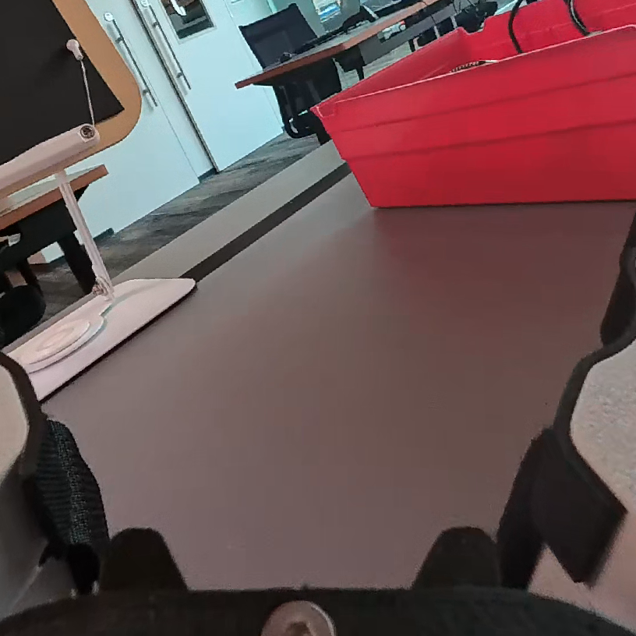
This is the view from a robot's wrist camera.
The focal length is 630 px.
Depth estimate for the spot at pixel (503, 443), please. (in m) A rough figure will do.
0.25 m
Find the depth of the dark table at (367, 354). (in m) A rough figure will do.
0.34 m
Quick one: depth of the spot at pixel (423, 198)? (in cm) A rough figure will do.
48 cm
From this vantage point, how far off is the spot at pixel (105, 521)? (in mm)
307 mm
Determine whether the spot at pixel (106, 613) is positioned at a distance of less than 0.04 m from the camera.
no
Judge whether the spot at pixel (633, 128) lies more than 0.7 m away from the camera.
no
